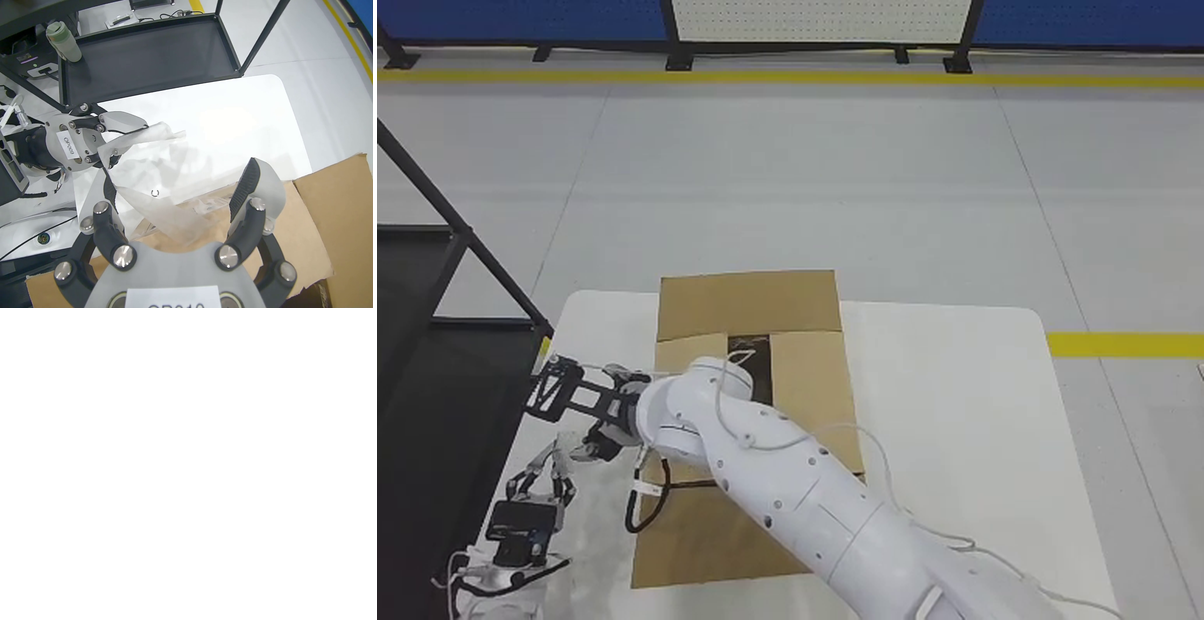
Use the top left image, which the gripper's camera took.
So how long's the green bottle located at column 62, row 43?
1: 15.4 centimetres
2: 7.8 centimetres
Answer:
1
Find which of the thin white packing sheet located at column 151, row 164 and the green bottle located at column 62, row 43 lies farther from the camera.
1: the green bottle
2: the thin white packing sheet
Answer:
1
